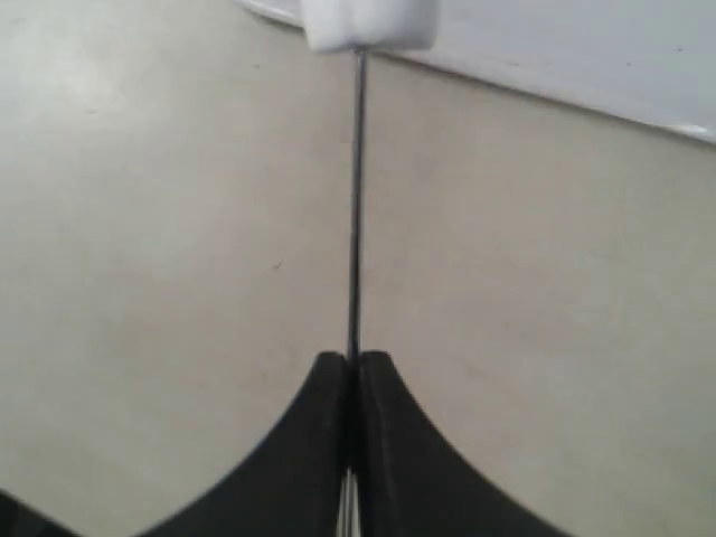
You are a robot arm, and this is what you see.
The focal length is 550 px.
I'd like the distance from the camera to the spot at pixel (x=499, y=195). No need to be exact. 9 in.
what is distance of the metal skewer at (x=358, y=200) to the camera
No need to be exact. 9 in.
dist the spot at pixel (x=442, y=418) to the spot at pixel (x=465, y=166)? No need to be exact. 4 in.
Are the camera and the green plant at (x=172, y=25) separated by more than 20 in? This photo doesn't show any green plant.
